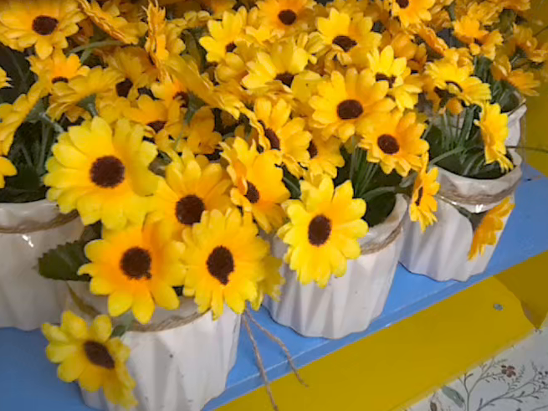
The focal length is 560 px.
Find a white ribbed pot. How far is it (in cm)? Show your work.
Pixel: (335, 310)
Edges: (279, 322), (399, 254)
Apparent size = sqrt((399 - 279)^2 + (322 - 254)^2) = 138 px
Actual size ≈ 8.2 cm
Distance = focal length * actual size / apparent size = 560 * 8.2 / 138 = 33.3 cm
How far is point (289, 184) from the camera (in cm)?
25.1
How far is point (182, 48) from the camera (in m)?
0.306
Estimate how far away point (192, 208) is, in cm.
22.4
